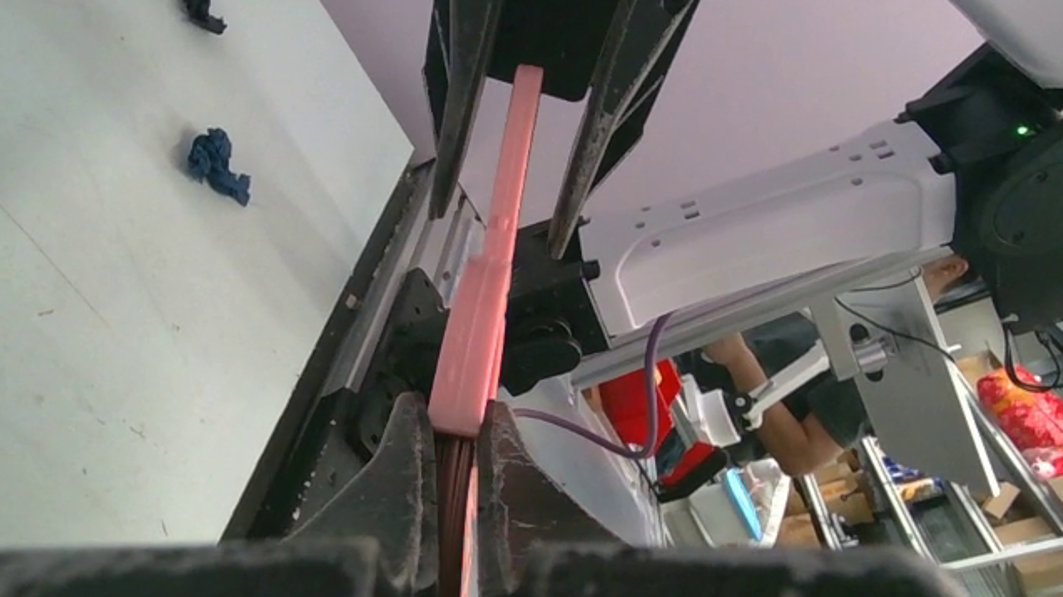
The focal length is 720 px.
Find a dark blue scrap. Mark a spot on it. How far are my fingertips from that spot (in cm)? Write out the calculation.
Where the fingertips would meet: pixel (467, 414), depth ≈ 14.9 cm
Dark blue scrap: pixel (208, 163), depth ≈ 38.5 cm
Forward = object depth - fingertip depth = 38.5 - 14.9 = 23.6 cm
Right of the fingertips ≈ -14.2 cm
Down from the fingertips ≈ -10.7 cm
Distance = √(forward² + right² + down²) = √(23.6² + (-14.2)² + (-10.7)²) = 29.5 cm
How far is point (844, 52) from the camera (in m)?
0.64
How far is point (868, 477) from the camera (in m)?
4.32
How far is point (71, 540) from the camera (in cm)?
24.8
